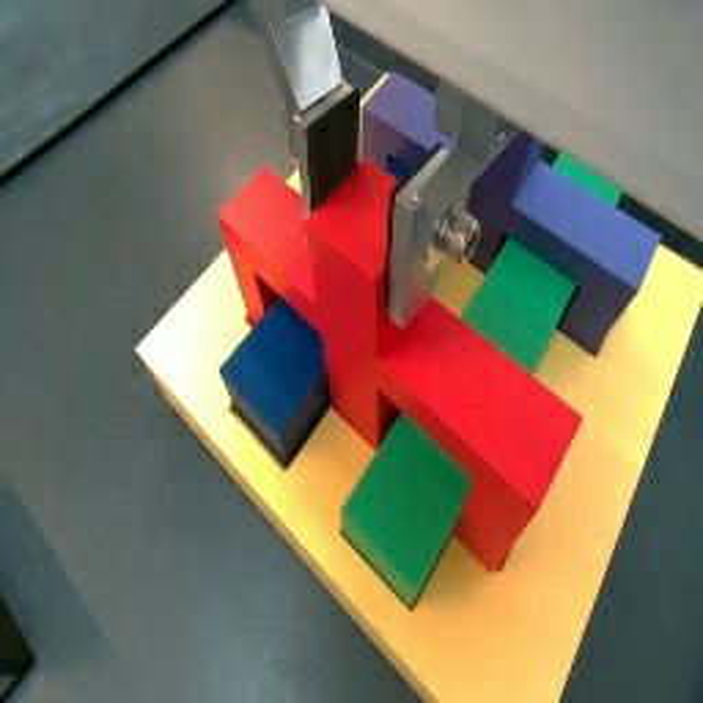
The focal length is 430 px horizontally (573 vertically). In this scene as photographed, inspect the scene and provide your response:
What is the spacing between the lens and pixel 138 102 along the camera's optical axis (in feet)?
1.279

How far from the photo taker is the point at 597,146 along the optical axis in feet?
0.212

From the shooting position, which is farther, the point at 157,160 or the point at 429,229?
the point at 157,160

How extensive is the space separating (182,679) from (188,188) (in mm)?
265

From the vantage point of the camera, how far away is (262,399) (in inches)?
7.38

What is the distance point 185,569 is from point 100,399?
0.106m

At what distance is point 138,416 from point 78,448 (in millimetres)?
38

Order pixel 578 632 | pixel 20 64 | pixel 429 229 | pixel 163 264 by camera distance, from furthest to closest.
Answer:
pixel 20 64 → pixel 163 264 → pixel 578 632 → pixel 429 229

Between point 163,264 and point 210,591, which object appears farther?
point 163,264

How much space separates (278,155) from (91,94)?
179 mm

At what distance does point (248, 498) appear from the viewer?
253mm

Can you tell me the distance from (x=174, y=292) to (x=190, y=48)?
0.225 m

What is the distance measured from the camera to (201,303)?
240 millimetres

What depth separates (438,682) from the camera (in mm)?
169

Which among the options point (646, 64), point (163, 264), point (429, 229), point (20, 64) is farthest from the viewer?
point (20, 64)

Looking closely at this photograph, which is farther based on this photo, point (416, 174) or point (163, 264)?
point (163, 264)

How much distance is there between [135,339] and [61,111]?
19.6 cm

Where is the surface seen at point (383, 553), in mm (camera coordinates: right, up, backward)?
(15, -58, -163)

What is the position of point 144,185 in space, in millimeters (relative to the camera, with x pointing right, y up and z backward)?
(-164, 103, -351)

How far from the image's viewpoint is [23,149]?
0.357 metres

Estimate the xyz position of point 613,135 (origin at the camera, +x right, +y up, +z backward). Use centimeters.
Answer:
(4.0, 2.4, -6.2)

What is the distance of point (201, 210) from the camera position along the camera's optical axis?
33.9 centimetres

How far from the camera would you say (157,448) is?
10.42 inches
